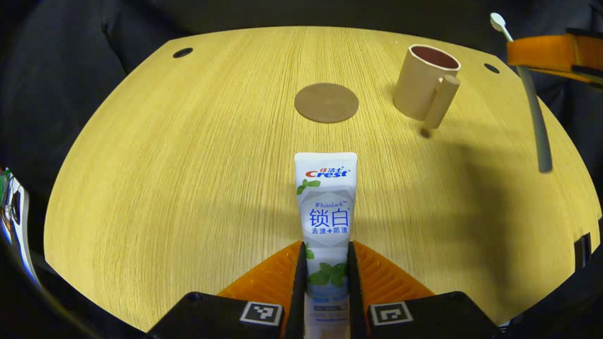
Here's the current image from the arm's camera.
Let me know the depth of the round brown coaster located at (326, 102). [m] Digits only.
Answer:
0.314
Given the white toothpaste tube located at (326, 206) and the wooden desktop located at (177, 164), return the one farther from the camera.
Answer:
wooden desktop
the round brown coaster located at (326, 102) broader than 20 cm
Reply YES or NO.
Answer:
NO.
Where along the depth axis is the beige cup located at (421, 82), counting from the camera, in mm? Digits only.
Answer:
264
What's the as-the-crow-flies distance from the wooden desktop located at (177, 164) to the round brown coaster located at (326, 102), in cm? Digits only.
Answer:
22.1
